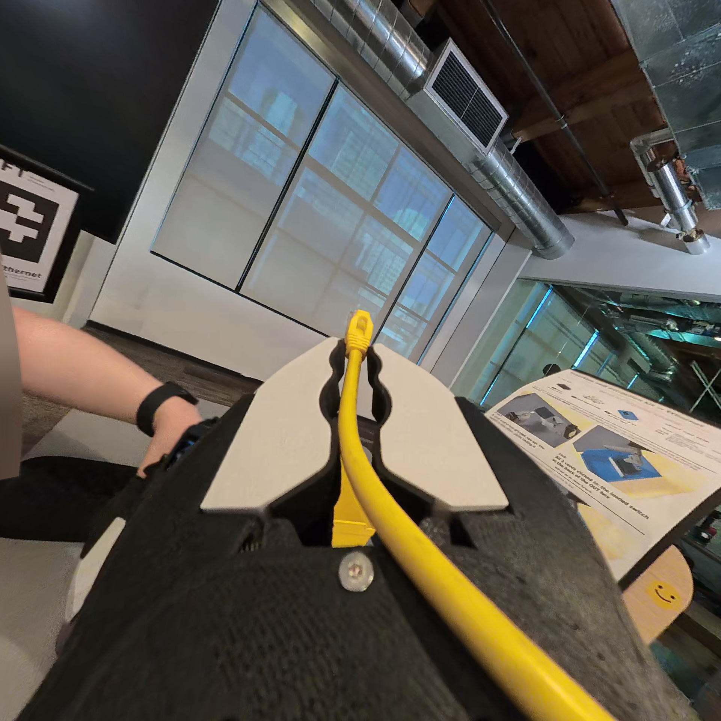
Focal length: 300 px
> does the surface at (x=58, y=260) sit further than 2000 millimeters away from the lens
(Y/N)
N
> depth of the surface at (x=191, y=276)
Give it in mm.
Looks like 2600 millimeters.
> Is it the surface at (x=196, y=385) or the surface at (x=459, y=479) that's farther from the camera?
The surface at (x=196, y=385) lies farther out.
> Measured from the camera, is the surface at (x=27, y=519) farther than the surface at (x=60, y=107)? (Y/N)
N
> What's the z-distance of the surface at (x=647, y=52) from the camera, in mm?
It's roughly 1339 millimeters from the lens.
